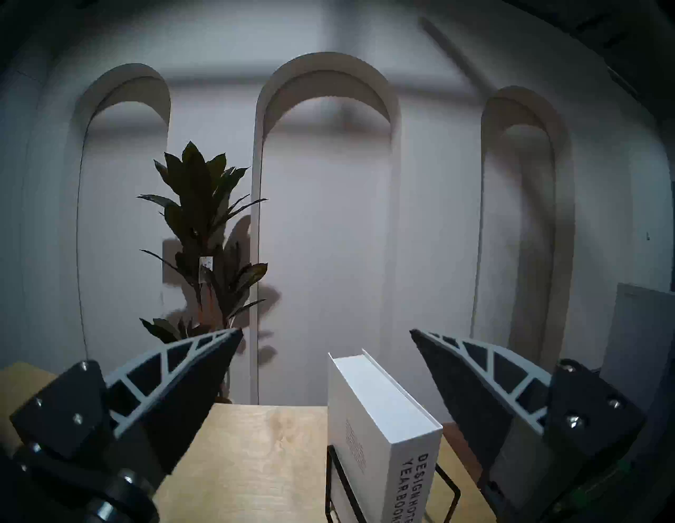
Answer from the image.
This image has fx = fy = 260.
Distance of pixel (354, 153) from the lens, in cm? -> 153 cm
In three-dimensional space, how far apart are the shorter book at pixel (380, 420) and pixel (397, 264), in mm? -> 1274 mm
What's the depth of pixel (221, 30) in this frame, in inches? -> 49 in
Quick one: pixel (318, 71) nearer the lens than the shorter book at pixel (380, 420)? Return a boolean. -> false
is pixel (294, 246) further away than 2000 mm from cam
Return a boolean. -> false
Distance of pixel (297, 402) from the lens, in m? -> 1.64 m
